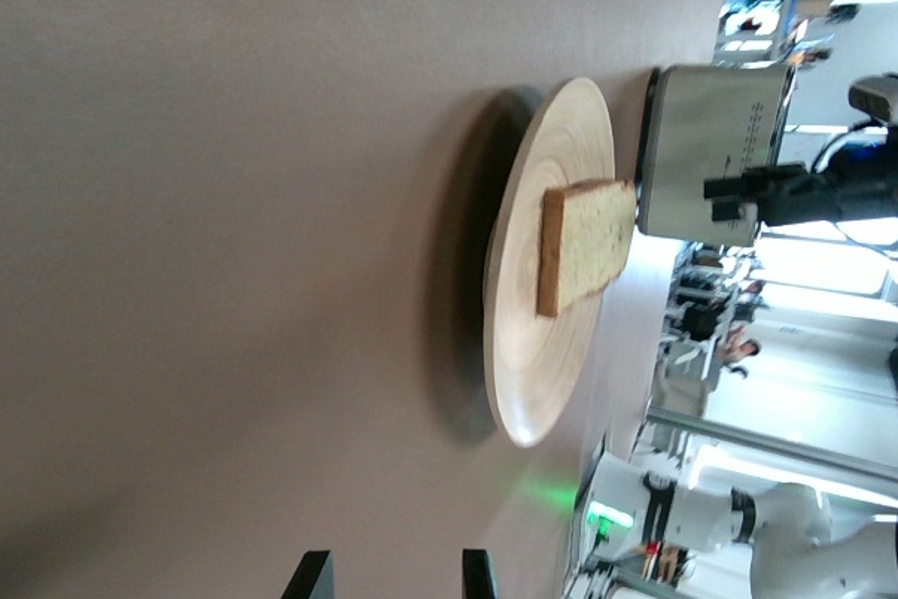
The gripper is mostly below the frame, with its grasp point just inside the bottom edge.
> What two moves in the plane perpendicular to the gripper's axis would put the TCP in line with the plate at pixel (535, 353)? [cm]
Right: 10.4 cm and up: 3.8 cm
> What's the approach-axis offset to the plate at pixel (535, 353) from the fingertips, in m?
Around 0.386 m
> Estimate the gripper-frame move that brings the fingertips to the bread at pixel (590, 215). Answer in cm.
Right: 14.7 cm, up: 16.3 cm and forward: 36.3 cm
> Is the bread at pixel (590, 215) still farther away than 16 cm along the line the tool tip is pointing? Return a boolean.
True
